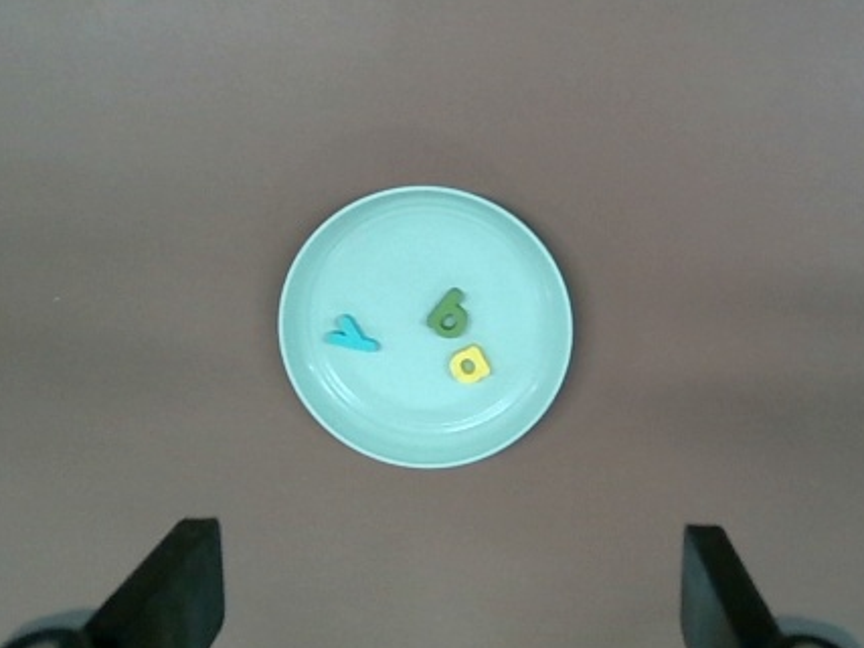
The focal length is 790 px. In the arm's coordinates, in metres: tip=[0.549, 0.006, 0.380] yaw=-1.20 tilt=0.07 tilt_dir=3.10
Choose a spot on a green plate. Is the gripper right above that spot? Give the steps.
Green plate: pixel (506, 264)
Spot straight below the gripper: (504, 245)
Gap right in the picture ≈ 0.001 m
Gap up in the picture ≈ -0.013 m
Picture right, in the arm's axes = (cos(yaw), sin(yaw)) = (cos(-1.20), sin(-1.20)) = (0.362, -0.932)
Picture up, in the arm's axes = (-sin(yaw), cos(yaw)) = (0.932, 0.362)
Move = gap right * picture right + gap up * picture up = 0.001 * (0.362, -0.932) + (-0.013) * (0.932, 0.362) = (-0.012, -0.006) m
New position = tip + move = (0.549, 0.006) + (-0.012, -0.006) = (0.537, 0.000) m
Length of the move = sqrt((-0.012)^2 + (-0.006)^2) = 0.013 m
Lined up (within 0.02 m)? 0.013 < 0.02, so yes
